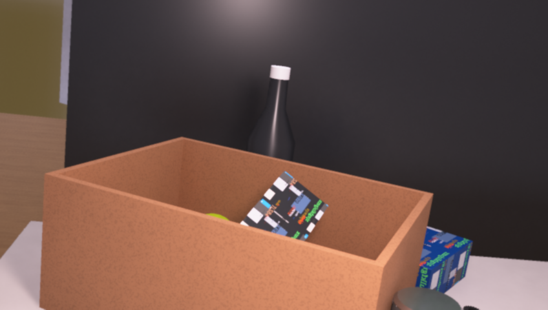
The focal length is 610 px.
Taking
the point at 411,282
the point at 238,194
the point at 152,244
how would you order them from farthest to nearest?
the point at 238,194
the point at 411,282
the point at 152,244

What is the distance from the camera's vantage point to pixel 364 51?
1.280 m

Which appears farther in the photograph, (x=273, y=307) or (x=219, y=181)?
(x=219, y=181)

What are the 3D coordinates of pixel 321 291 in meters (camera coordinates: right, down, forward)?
(0.046, 0.132, 0.588)

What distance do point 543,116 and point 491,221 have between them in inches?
10.43

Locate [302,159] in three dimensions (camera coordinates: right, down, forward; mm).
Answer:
(61, 11, 1325)

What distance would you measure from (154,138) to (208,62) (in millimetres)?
196

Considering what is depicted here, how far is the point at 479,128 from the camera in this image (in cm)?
135.0

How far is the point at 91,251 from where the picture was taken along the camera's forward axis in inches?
27.30

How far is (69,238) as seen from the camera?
70.3 centimetres

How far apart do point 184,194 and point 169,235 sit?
13.09 inches

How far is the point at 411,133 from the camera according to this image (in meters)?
1.336

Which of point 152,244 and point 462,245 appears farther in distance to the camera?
point 462,245

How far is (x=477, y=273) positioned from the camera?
1022 millimetres

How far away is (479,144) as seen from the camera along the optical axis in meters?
1.359

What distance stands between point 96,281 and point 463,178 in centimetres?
93.1

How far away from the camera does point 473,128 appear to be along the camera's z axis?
4.422 feet

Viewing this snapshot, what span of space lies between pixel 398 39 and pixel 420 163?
0.913 ft

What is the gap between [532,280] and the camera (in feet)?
3.354

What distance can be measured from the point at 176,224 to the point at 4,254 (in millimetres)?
367

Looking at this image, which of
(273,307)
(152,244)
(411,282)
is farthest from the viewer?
(411,282)

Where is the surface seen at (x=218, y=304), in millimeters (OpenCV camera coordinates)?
(-58, 157, 637)
